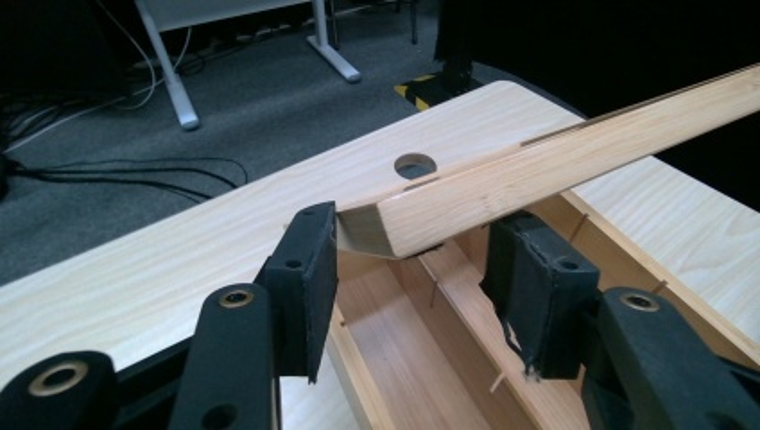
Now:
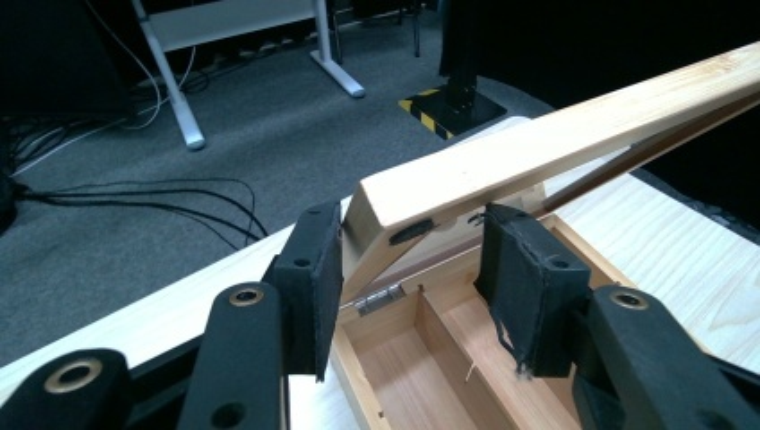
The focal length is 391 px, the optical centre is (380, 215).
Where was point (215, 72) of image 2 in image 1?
[211, 55]
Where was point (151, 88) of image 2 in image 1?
[146, 70]
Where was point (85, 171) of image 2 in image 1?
[78, 149]
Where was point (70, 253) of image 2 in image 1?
[61, 228]
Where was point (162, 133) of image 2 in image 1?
[156, 113]
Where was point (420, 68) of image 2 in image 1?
[416, 55]
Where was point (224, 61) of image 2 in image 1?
[221, 45]
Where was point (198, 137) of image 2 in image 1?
[192, 117]
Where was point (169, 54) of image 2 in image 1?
[164, 35]
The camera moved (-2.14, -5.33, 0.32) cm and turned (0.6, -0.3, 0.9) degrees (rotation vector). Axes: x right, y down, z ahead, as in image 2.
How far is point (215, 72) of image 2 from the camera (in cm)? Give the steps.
Same point in image 1: (211, 55)
Lens distortion: small
With the camera's turn undone = (211, 55) rotated by (-0.6, 0.3, -0.9) degrees = (212, 63)
Shift in y = 63 − 72 = -9 px, too small to triangulate
Depth by eye ≈ 211.3 cm
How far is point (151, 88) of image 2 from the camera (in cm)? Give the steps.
Same point in image 1: (146, 70)
Lens distortion: small
With the camera's turn undone = (146, 70) rotated by (-0.6, 0.3, -0.9) degrees = (147, 79)
Shift in y = 79 − 88 = -9 px, too small to triangulate
Depth by eye ≈ 197.9 cm
